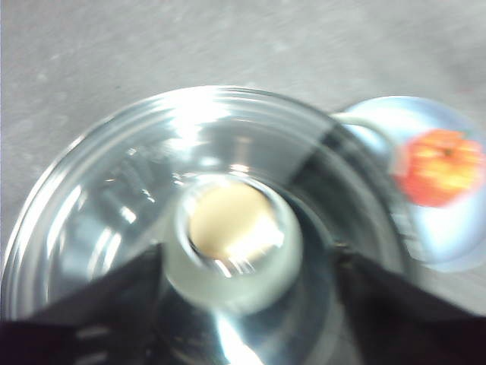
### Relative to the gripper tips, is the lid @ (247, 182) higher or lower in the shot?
higher

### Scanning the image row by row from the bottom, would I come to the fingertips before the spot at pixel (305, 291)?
no

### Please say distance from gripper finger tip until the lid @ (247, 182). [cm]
roughly 4.0 cm

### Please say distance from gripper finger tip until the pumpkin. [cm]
roughly 28.0 cm

